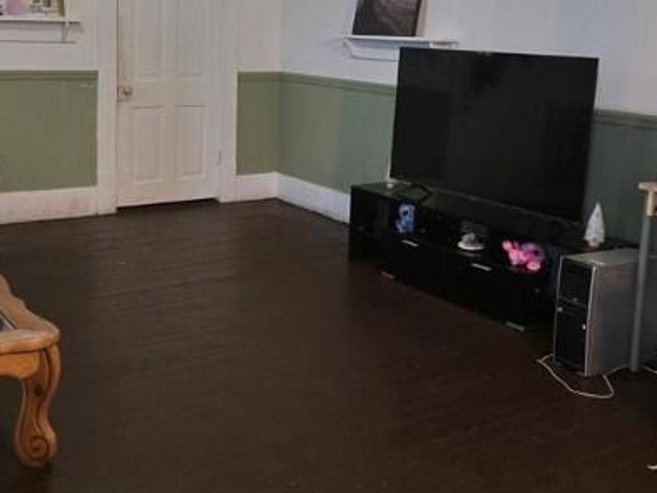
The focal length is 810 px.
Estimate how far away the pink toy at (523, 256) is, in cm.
392.0
